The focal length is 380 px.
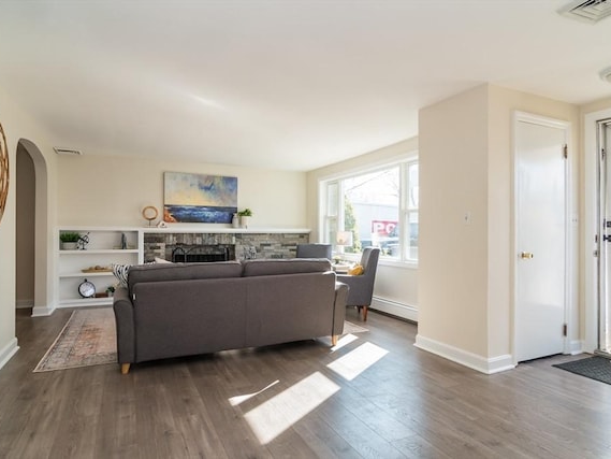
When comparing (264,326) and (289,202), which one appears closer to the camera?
(264,326)

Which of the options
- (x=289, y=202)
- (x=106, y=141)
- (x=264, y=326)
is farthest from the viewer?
(x=289, y=202)

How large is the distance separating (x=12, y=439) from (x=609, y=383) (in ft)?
13.5

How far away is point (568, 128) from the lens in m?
3.74

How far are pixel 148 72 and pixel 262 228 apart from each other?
174 inches

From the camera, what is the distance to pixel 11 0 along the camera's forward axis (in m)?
2.07

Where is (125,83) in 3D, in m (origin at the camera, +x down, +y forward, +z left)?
(-1.25, 3.18, 1.54)

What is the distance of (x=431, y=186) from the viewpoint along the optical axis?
12.4 ft

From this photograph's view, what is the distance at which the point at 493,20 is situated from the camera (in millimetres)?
2303

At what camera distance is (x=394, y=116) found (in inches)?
163

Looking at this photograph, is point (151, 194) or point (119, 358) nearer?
point (119, 358)

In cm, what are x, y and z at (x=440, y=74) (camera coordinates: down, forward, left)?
(-124, 307, -108)

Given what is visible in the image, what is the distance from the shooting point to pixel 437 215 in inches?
146

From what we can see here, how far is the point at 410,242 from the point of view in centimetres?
527

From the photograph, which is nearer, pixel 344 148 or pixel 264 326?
pixel 264 326

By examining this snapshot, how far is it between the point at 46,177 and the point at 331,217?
4.60 metres

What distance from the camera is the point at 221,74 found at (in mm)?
3028

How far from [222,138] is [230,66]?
222 centimetres

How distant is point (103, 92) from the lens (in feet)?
11.2

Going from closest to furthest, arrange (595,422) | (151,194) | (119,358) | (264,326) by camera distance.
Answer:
(595,422) → (119,358) → (264,326) → (151,194)

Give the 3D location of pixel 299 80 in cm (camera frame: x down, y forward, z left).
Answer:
(-125, 316, 6)

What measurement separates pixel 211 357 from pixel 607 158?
424 centimetres

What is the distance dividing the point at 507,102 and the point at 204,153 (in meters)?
4.25
